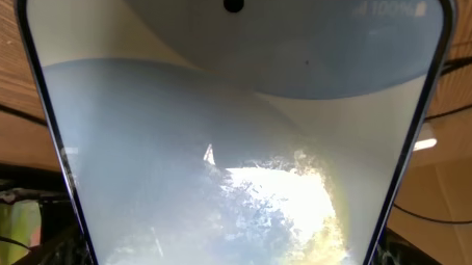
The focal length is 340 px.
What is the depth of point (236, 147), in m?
0.071
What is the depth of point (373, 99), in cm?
6.5
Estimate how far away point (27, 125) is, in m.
0.306
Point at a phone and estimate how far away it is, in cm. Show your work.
Position in the image: (237, 79)
Edges: (52, 134), (414, 137)
Size in the image = √((414 - 52)² + (137 - 134)²) = 362 px
Real size ≈ 7.4 cm
Distance from the camera = focal length · real size / size in the image = 340 · 7.4 / 362 = 7.0 cm
